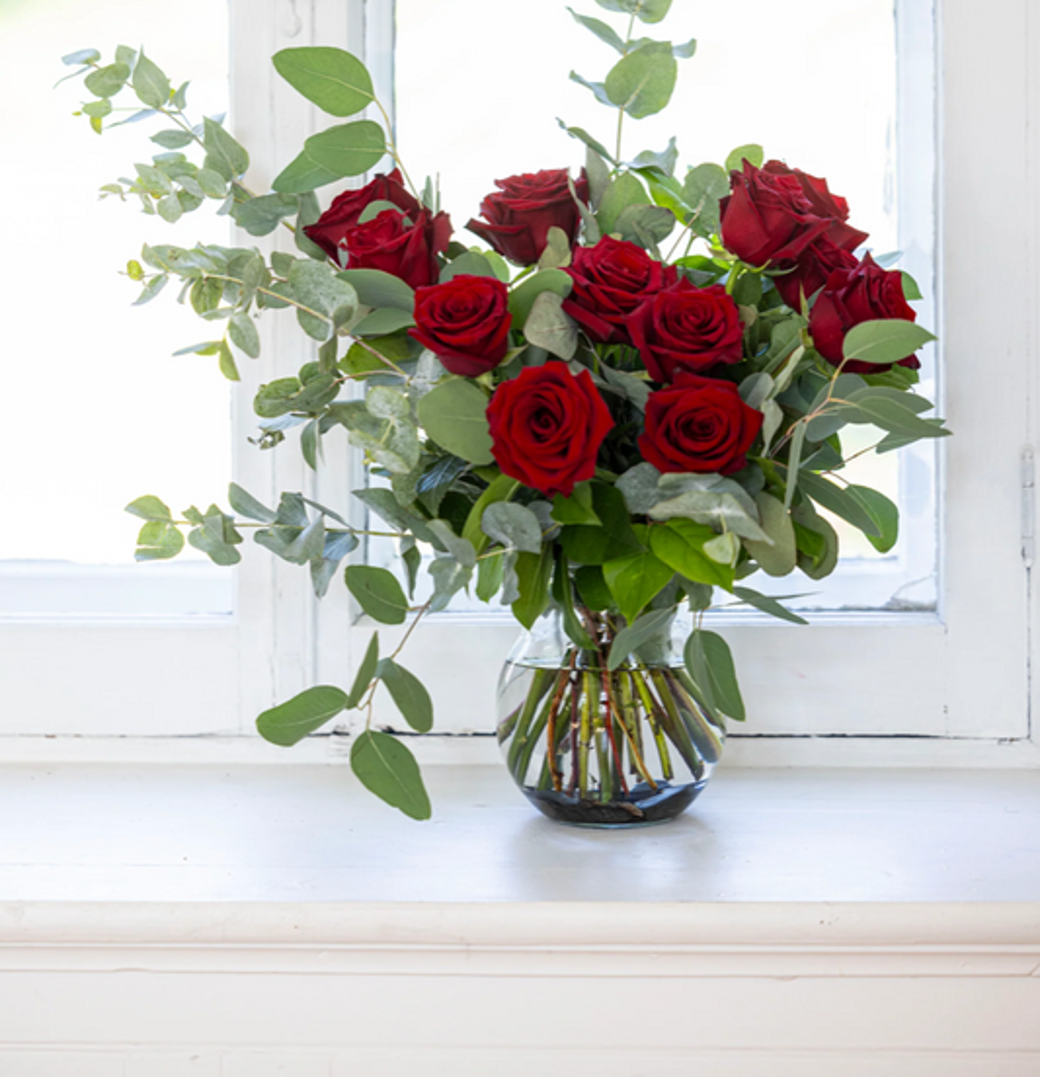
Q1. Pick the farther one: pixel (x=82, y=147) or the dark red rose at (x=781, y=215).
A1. pixel (x=82, y=147)

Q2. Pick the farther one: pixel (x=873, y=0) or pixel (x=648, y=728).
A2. pixel (x=873, y=0)

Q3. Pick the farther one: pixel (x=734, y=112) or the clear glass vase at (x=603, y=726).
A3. pixel (x=734, y=112)

